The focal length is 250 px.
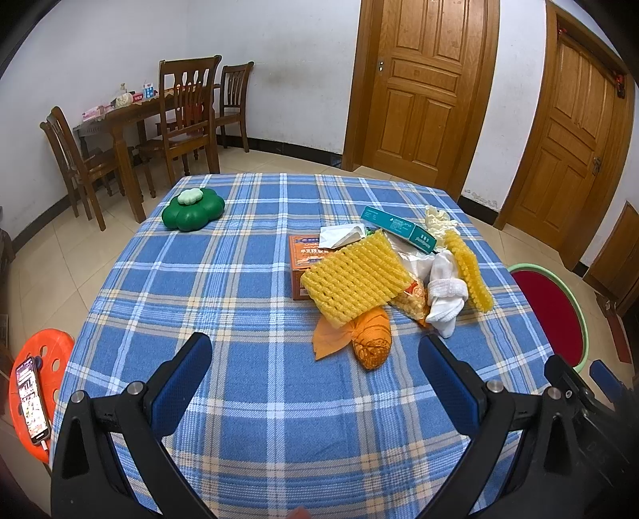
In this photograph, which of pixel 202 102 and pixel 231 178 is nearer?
pixel 231 178

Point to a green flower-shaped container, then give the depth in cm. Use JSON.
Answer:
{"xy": [193, 208], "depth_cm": 30.2}

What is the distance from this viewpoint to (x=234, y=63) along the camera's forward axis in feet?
5.49

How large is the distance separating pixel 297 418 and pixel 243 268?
16.8 cm

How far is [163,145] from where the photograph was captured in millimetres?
1063

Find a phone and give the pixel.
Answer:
(34,393)

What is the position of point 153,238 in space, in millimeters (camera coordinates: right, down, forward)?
(-231, -36, 292)

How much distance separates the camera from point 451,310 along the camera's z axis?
191 mm

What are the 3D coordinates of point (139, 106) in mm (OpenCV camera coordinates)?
(-953, -851, 855)

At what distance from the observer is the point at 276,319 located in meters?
0.22

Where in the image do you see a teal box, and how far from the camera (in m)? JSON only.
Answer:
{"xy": [399, 228], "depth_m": 0.251}

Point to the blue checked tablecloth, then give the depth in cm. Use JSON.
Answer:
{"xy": [223, 288], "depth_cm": 24.2}

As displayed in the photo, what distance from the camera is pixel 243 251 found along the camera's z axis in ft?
0.93

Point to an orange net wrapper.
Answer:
(371, 337)

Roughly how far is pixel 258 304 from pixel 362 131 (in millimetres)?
1972

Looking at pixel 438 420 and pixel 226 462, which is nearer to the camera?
pixel 226 462

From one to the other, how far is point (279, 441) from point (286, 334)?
0.09m

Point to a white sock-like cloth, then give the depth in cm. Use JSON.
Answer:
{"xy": [445, 298], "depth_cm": 20.9}

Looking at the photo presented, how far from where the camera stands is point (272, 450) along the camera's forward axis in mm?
135

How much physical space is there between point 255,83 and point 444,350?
245.5 cm

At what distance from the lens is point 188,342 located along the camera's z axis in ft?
0.30

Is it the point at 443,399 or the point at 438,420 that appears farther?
the point at 438,420

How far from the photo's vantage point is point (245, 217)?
0.34 m
